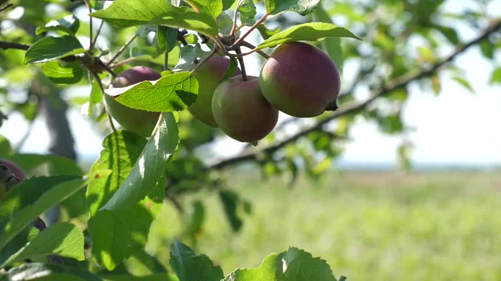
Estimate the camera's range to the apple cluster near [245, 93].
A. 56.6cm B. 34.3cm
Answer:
A
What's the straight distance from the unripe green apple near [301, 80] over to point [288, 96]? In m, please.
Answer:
0.012m
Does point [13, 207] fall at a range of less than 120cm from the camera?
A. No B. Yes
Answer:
B
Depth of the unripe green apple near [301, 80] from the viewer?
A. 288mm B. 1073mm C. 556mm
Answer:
C
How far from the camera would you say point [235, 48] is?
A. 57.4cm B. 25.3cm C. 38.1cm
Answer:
A
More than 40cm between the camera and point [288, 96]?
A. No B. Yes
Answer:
B
